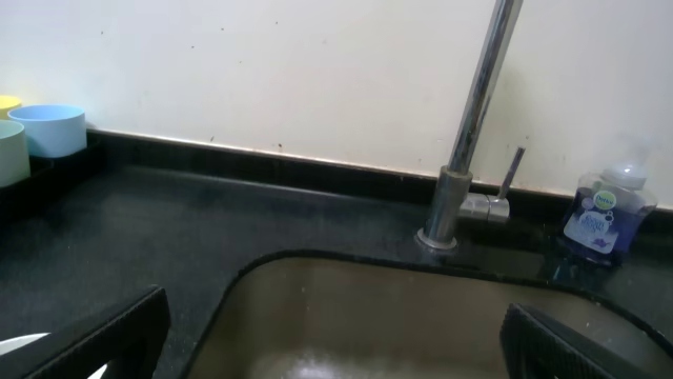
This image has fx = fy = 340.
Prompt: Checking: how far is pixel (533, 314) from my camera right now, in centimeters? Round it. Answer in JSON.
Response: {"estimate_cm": 8}

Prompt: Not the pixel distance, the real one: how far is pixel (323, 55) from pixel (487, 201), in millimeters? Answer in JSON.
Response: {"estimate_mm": 233}

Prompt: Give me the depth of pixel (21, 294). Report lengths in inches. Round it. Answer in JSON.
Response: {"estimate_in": 10}

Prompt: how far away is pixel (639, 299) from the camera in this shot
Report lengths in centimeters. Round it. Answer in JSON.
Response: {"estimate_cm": 32}

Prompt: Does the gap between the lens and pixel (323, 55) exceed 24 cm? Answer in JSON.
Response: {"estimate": true}

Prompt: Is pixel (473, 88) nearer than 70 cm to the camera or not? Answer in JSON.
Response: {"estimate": true}

